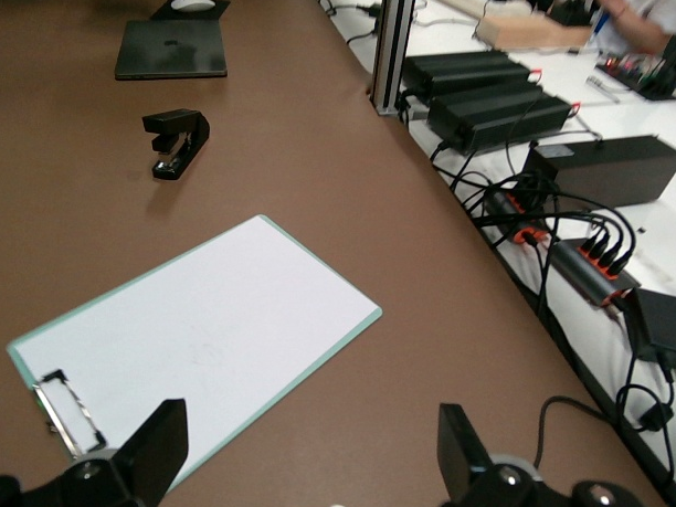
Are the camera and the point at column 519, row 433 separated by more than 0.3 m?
yes
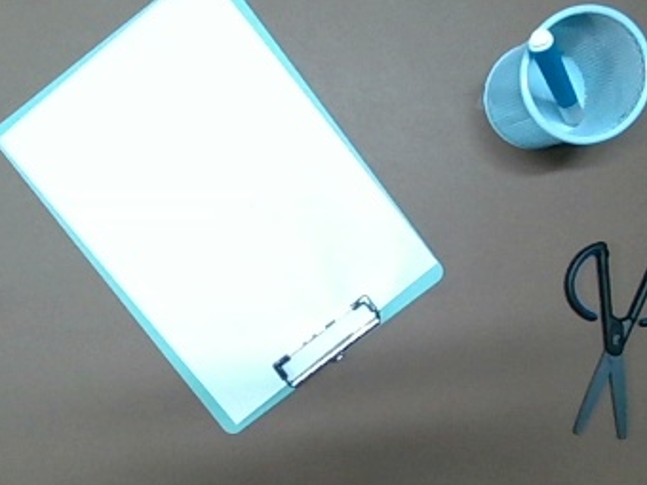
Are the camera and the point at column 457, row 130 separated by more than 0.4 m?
yes
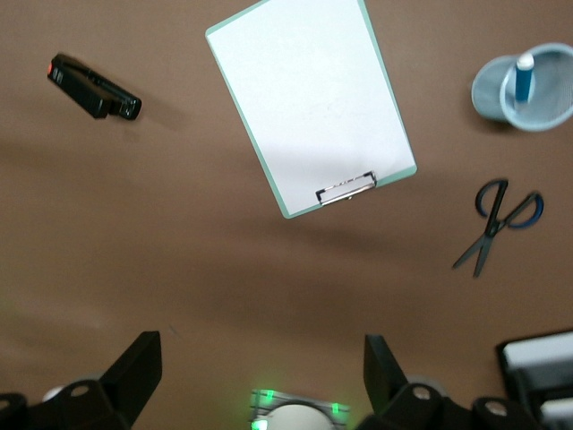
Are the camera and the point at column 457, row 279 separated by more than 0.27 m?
yes
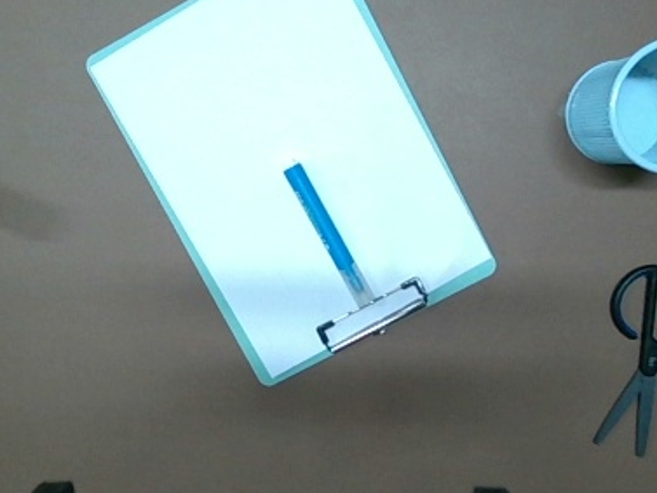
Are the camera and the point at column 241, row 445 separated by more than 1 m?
no
